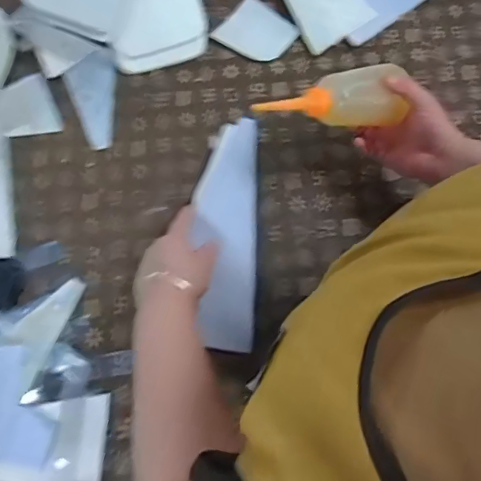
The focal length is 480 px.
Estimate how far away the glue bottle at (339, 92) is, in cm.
50.7
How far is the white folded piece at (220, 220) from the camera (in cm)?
57.7
